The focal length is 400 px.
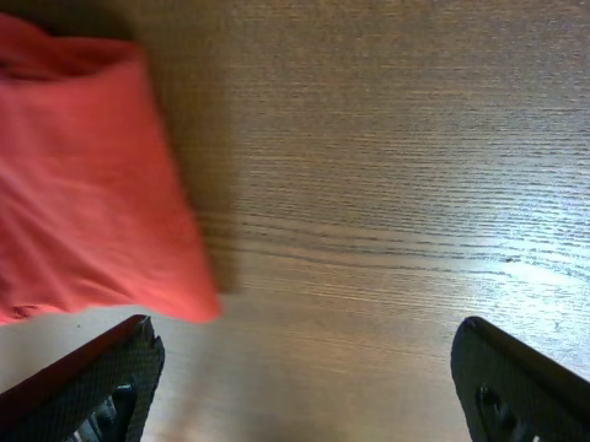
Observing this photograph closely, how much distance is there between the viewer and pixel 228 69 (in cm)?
19.4

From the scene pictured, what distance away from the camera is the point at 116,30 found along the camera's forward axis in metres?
0.196

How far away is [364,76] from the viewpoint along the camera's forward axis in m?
0.181

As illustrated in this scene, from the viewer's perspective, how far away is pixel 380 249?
23.1cm

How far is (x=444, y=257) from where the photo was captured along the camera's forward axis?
8.81 inches

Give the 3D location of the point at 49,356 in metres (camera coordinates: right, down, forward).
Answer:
(-0.232, 0.129, 0.381)

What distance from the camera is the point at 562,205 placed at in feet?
0.632

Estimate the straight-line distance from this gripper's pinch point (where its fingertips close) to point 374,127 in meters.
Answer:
0.132

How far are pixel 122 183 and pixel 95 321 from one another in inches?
7.05

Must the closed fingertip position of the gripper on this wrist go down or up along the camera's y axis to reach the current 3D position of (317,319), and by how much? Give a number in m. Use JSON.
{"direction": "down", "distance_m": 0.033}

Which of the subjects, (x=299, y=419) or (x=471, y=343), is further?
(x=299, y=419)

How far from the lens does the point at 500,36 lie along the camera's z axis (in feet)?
0.526

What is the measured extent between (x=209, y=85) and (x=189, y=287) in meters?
0.119

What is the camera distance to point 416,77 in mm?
177

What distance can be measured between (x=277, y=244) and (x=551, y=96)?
160 millimetres

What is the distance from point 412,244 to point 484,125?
0.075m

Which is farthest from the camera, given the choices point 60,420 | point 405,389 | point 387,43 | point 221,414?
point 221,414

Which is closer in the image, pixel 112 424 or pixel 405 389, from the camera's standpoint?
pixel 112 424

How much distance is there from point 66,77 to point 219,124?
0.072m

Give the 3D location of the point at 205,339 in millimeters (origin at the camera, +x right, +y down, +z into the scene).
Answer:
(-69, 93, 313)

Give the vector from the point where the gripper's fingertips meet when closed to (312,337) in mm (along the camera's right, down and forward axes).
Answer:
(11, 48, 189)

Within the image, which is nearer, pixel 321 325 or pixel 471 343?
pixel 471 343

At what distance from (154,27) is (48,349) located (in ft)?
1.060

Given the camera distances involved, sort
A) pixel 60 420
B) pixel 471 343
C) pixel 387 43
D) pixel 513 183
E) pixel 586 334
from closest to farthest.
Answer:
1. pixel 60 420
2. pixel 471 343
3. pixel 387 43
4. pixel 513 183
5. pixel 586 334

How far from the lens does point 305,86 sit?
19.0 centimetres

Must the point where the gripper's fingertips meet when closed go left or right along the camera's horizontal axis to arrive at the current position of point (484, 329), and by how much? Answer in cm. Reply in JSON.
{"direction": "right", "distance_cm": 3.9}

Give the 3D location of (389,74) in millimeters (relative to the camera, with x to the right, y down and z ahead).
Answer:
(43, -66, 178)
